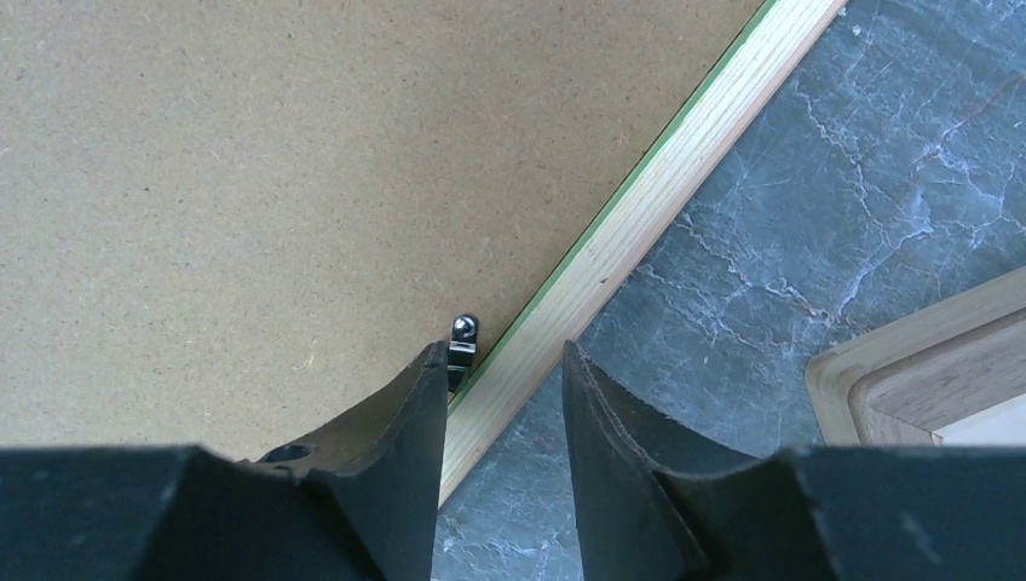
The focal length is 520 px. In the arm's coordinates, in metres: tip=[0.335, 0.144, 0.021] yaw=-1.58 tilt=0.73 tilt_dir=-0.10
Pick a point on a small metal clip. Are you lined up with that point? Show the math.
Small metal clip: at (465, 326)
Going straight down, the gripper lands at: (506, 351)
Gap right in the image ≈ -0.012 m
Gap up in the image ≈ 0.006 m
Image right, in the arm's axes = (cos(yaw), sin(yaw)) = (cos(-1.58), sin(-1.58)) = (-0.009, -1.000)
Image up, in the arm's axes = (-sin(yaw), cos(yaw)) = (1.000, -0.009)
Move = gap right × image right + gap up × image up = -0.012 × (-0.009, -1.000) + 0.006 × (1.000, -0.009) = (0.006, 0.012) m
New position = tip + move = (0.335, 0.144) + (0.006, 0.012) = (0.341, 0.156) m
Length of the move = √(0.006² + 0.012²) = 0.013 m
Lined up (within 0.02 m)? 0.013 < 0.02, so yes
